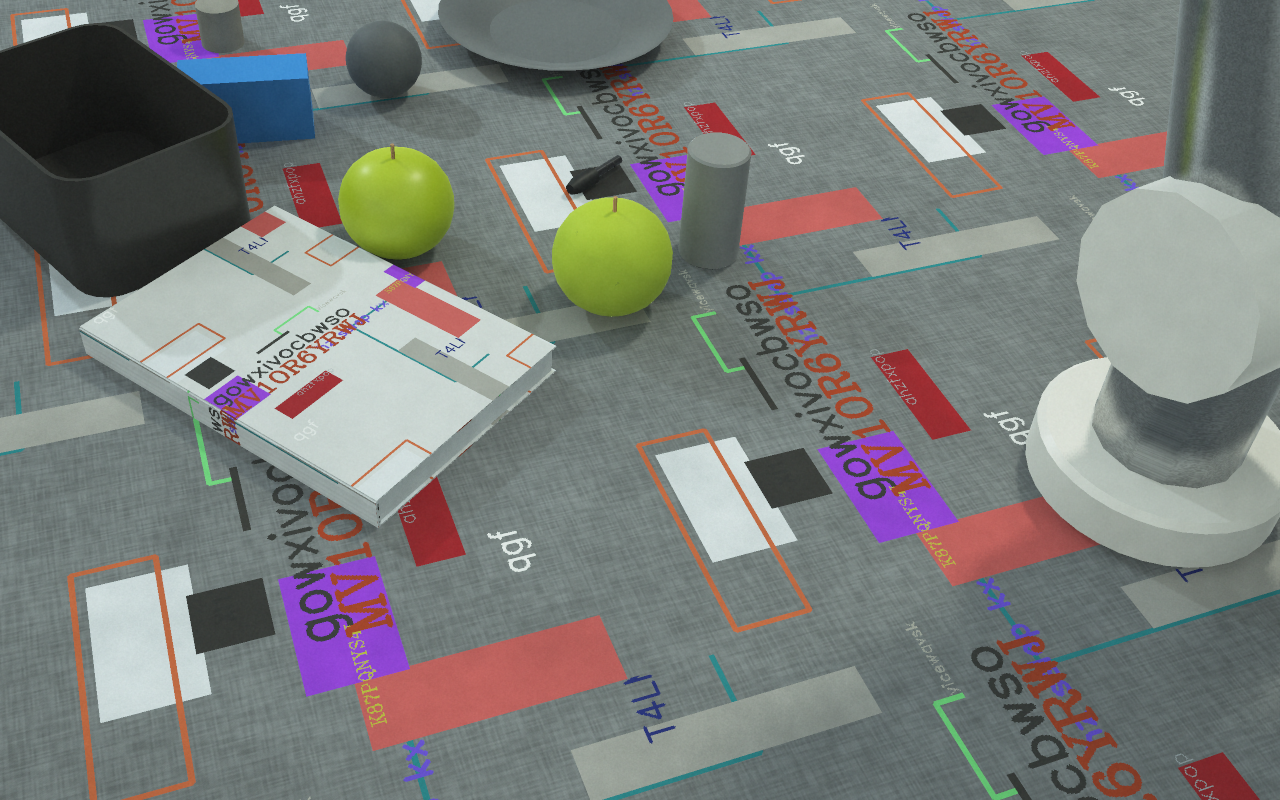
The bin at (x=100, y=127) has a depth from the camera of 97.4 cm.
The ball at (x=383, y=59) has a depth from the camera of 100.1 cm.
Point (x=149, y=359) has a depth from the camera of 78.1 cm.
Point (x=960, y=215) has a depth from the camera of 97.0 cm.
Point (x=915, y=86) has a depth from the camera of 110.0 cm.
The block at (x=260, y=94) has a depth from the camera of 96.2 cm.
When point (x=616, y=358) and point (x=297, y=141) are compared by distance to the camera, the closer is point (x=616, y=358).
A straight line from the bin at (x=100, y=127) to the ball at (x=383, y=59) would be 20.7 cm long.
